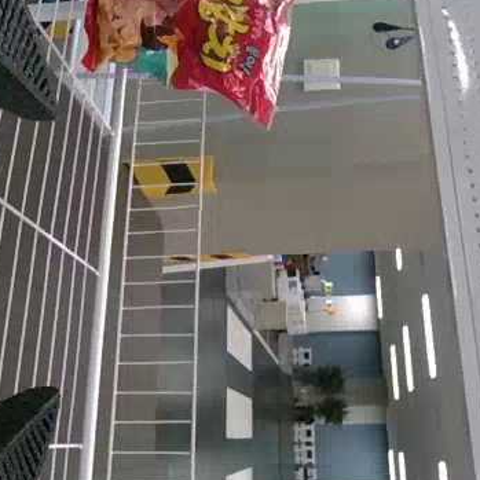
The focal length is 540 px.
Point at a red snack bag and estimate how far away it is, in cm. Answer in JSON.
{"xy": [233, 21], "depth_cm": 54.2}
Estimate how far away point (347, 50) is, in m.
1.837
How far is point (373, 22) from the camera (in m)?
1.869
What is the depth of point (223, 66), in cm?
54.4
